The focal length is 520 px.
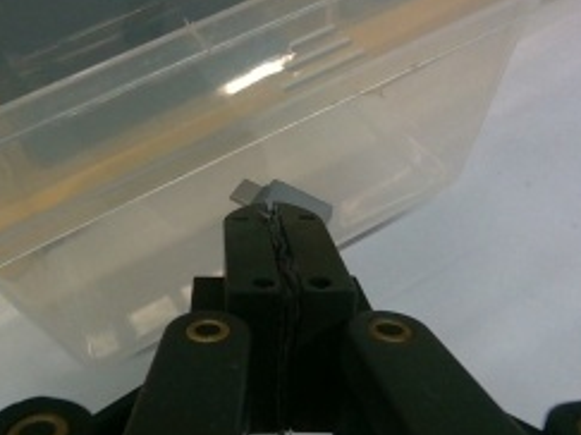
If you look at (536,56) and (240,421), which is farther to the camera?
(536,56)

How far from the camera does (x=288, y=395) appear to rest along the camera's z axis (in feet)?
0.27

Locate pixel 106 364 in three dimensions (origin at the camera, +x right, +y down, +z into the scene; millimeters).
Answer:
(-55, 44, 148)

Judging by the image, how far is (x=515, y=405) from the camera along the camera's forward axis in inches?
5.62

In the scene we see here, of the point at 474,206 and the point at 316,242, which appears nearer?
the point at 316,242

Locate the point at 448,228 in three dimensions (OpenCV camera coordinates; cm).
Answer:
(4.9, 0.4, 17.3)

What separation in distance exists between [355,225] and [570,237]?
0.07m

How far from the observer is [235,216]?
4.13 inches

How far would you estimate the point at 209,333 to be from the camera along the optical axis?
0.07m

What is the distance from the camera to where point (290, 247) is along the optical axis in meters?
0.09

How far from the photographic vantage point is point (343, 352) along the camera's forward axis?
0.08 m

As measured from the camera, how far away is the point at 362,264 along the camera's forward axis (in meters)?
0.17

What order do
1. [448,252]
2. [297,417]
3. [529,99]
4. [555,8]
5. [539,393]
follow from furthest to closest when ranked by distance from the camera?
[555,8]
[529,99]
[448,252]
[539,393]
[297,417]

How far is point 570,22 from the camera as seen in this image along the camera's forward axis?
22.6cm

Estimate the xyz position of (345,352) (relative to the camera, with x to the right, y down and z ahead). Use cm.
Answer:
(0.8, 1.9, 7.6)

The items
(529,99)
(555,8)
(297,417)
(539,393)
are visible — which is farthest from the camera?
(555,8)

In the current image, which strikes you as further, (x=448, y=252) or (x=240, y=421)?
(x=448, y=252)

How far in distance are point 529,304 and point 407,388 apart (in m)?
0.11

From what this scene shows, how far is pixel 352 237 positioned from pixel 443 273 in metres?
0.03

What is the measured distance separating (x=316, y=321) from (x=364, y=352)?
0.46 inches

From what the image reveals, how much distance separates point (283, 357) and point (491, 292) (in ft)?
0.32

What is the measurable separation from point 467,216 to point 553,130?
0.163 ft

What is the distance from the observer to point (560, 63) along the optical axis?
21.3cm
